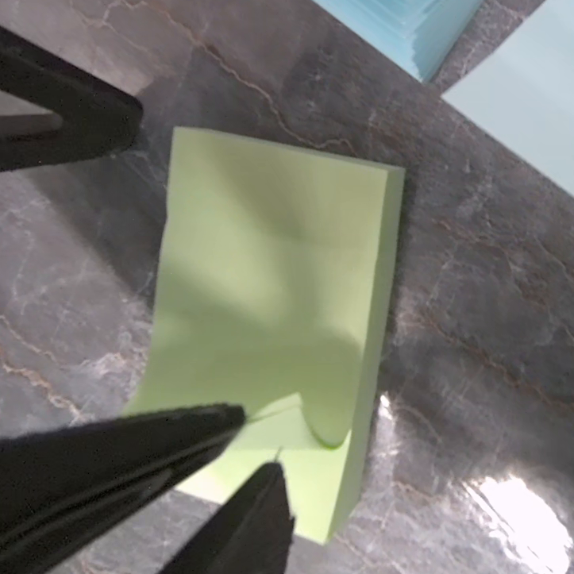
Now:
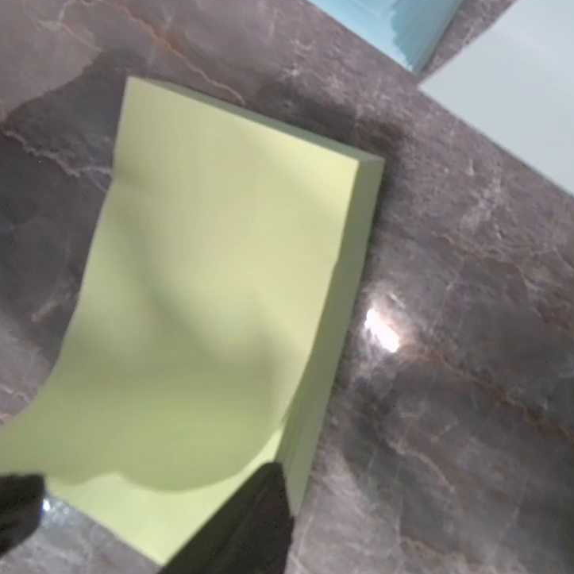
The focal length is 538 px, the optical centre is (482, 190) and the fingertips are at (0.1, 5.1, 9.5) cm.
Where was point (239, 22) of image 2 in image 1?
[270, 31]
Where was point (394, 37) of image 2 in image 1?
[412, 55]
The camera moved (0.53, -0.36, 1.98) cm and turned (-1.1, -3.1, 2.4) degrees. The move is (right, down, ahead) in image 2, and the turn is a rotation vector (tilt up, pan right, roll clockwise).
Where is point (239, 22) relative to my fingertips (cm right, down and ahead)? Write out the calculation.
Same point in image 1: (270, 31)
Lens distortion: small
With the camera's turn undone = (270, 31) rotated by (1.1, 3.1, -2.4) degrees = (295, 31)
Shift in x = 295 - 239 = 56 px
Pixels from centre = 295 - 482 = -187 px
Depth = (focal length * move right - pixels from centre * move ahead) / shift = (538 * 0.53 - (-187) * 1.98) / 56 = (285.14 - (-370.26)) / 56 = 655.4 / 56 = 11.7 cm
Right of the camera ≈ -5.3 cm
Down from the camera ≈ -3.4 cm
From the fingertips = (right, down, depth) - fingertips = (-5.3, -3.4, 11.7) - (0.1, 5.1, 9.5) = (-5.4, -8.5, 2.2) cm
Would closing now pinch that exact spot? no
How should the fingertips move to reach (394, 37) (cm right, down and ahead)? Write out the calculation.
Same point in image 1: (412, 55)
Lens distortion: small
With the camera's turn undone = (412, 55) rotated by (1.1, 3.1, -2.4) degrees = (435, 47)
Shift in x = 435 - 394 = 41 px
Pixels from centre = 435 - 482 = -47 px
Depth = (focal length * move right - pixels from centre * move ahead) / shift = (538 * 0.53 - (-47) * 1.98) / 41 = (285.14 - (-93.06)) / 41 = 378.2 / 41 = 9.2 cm
Right of the camera ≈ -1.5 cm
Down from the camera ≈ -2.4 cm
From the fingertips = (right, down, depth) - fingertips = (-1.5, -2.4, 9.2) - (0.1, 5.1, 9.5) = (-1.6, -7.5, -0.3) cm
Would closing now pinch that exact spot? no
